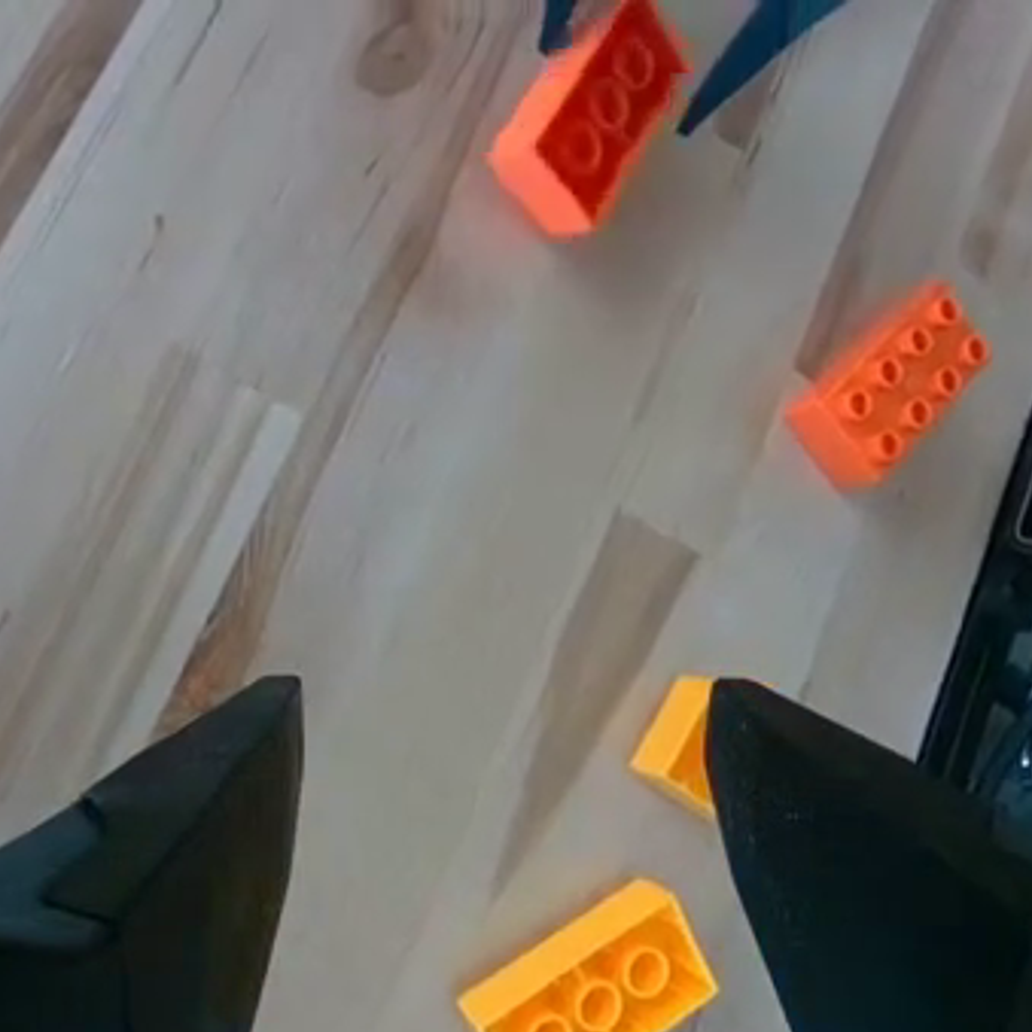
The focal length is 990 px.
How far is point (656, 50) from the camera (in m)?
0.283
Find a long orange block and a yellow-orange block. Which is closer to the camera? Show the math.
Long orange block: at (875, 406), depth ~ 30.3 cm
Yellow-orange block: at (613, 978), depth ~ 26.5 cm
Depths: 26.5 < 30.3
Closer: yellow-orange block
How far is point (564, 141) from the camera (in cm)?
27.4
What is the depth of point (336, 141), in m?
0.277
